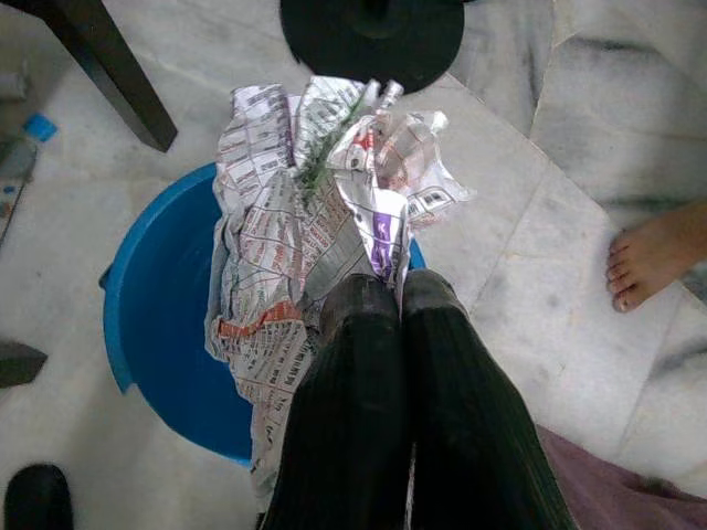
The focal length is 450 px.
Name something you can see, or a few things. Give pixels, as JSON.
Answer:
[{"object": "blue bucket", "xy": [156, 320]}]

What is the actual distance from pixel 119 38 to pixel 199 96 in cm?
19.7

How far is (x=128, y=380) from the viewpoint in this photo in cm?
34.2

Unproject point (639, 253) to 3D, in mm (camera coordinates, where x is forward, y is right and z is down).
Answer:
(668, 428, -14)

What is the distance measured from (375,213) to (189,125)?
23.41 inches

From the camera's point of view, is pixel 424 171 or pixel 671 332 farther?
pixel 671 332

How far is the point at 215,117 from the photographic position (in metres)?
0.626

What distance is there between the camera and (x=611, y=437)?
647 millimetres

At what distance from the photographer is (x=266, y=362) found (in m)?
0.128

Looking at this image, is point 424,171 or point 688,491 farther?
point 688,491

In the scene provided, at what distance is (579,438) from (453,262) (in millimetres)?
312

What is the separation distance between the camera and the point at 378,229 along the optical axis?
0.103 m

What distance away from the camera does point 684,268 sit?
25.44 inches

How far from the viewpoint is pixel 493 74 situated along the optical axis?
69.1cm

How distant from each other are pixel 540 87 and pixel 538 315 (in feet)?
1.164

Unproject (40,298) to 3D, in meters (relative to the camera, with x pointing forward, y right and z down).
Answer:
(0.582, -0.406, 0.046)

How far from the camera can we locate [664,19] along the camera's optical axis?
754 millimetres

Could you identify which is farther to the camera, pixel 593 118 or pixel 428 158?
pixel 593 118
